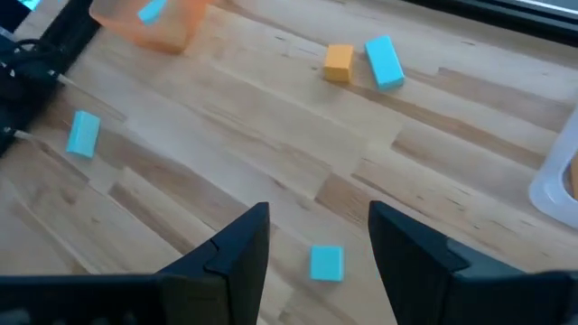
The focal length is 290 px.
Prompt: I'm curious how wide the orange block at (339, 63) is. Give it in inches. Digits only.
Response: 1.3

Prompt: how far apart the orange block at (339, 63) and the teal block at (384, 61)
Give it in inches. Digits only.
Response: 2.1

Prompt: Range to the teal block at (384, 61) (inches)? Digits only.
Response: 13.2

